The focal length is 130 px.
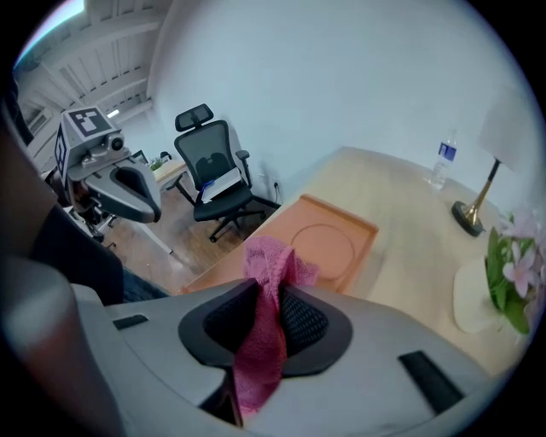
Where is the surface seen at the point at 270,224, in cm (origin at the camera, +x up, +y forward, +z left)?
(-1.1, 20.0, 0.1)

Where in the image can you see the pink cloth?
(269,265)

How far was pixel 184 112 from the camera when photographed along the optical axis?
80.3 cm

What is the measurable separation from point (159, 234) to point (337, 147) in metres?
2.26

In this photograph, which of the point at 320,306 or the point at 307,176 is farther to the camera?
the point at 307,176

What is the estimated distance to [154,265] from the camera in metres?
1.12

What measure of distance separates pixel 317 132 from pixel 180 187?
1056 mm

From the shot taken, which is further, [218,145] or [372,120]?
[218,145]

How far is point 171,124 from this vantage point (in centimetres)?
178.6

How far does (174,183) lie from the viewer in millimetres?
757

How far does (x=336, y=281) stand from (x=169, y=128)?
11.316ft

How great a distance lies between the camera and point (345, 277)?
11.8cm

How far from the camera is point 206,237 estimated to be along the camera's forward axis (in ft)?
4.29

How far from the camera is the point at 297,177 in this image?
0.99 metres

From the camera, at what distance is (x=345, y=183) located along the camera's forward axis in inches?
14.00

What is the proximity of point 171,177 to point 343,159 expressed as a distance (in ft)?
4.28

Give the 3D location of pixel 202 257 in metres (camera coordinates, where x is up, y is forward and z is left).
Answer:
(-0.389, 1.131, 0.655)

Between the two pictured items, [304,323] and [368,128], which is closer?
[304,323]
